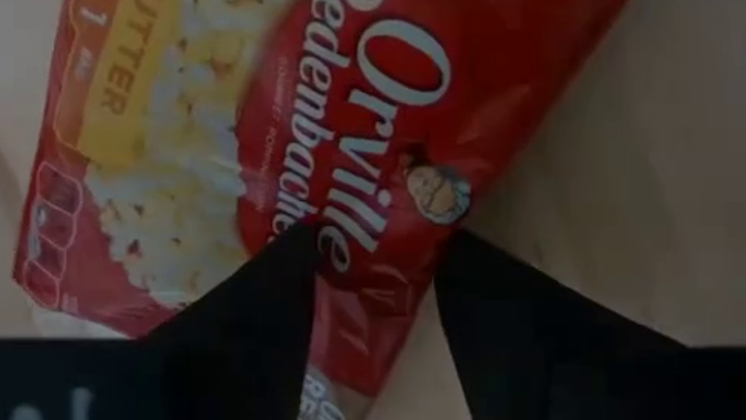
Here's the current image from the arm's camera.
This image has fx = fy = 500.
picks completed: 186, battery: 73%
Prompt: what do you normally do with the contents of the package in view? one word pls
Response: Eat

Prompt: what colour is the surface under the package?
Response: Light beige

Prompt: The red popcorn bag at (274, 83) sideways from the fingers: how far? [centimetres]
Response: I'd say 2.2cm left.

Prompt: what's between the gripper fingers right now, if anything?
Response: A popcorn bag

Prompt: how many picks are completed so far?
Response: 186 picks have been completed so far.

